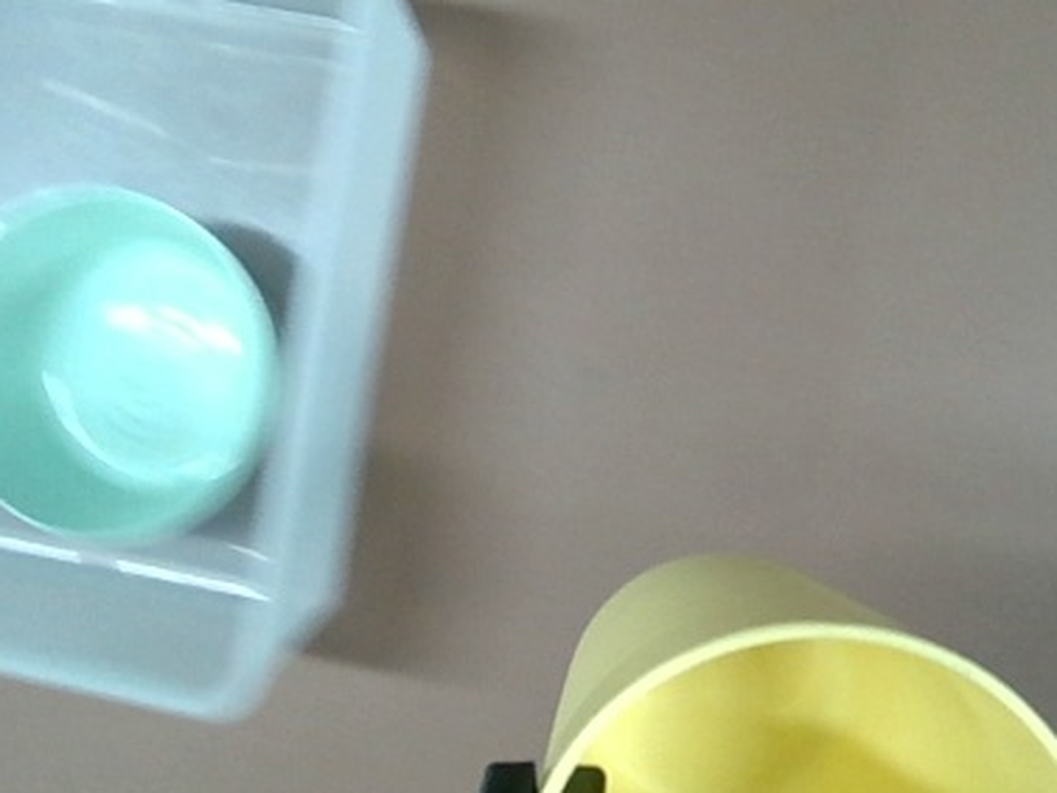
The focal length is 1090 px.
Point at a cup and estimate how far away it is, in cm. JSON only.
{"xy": [99, 334], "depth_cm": 41.2}
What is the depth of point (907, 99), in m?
0.38
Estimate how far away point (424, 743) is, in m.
0.41
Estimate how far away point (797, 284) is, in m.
0.39
